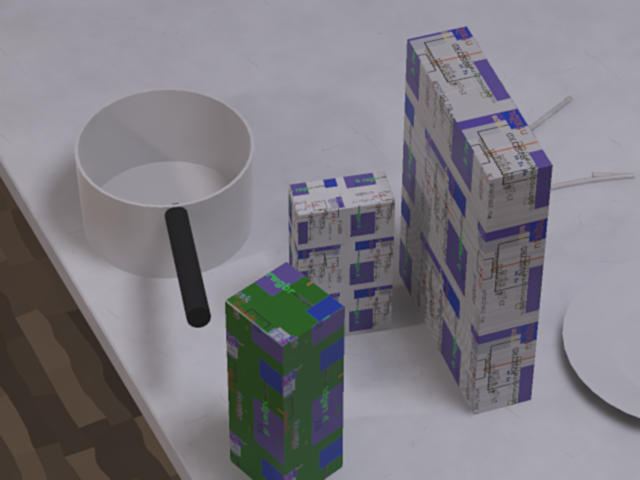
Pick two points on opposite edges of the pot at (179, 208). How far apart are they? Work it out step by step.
Actual span: about 16.2 cm
Edge pixels: (81, 208), (252, 208)
Span in pixels = 252 - 81 = 171 px
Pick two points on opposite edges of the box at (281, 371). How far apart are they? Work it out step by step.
Actual span: about 9.8 cm
Edge pixels: (227, 371), (343, 371)
Span in pixels = 343 - 227 = 116 px
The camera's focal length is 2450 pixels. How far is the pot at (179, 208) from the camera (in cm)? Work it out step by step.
Distance from the camera = focal length * actual span / span in pixels = 2450 * 16.2 / 171 = 232.1 cm
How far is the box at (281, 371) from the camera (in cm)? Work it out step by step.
Distance from the camera = focal length * actual span / span in pixels = 2450 * 9.8 / 116 = 207.0 cm
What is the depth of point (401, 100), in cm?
251.6
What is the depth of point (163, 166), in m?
2.436
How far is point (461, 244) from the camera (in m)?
2.119
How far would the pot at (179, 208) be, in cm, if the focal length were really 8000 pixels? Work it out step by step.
Distance from the camera = focal length * actual span / span in pixels = 8000 * 16.2 / 171 = 757.9 cm
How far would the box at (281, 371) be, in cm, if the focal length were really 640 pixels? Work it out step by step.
Distance from the camera = focal length * actual span / span in pixels = 640 * 9.8 / 116 = 54.1 cm
